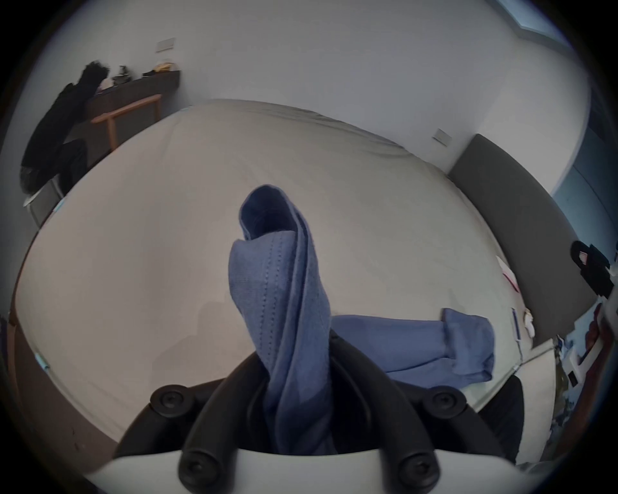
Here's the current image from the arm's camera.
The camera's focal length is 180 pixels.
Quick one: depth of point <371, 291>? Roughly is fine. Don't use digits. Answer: thirty centimetres
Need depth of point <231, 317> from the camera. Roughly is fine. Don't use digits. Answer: twenty-one centimetres
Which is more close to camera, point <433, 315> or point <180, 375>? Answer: point <180, 375>
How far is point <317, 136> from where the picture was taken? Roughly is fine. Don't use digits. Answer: sixty-nine centimetres
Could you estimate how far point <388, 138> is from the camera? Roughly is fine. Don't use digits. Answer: one hundred ten centimetres
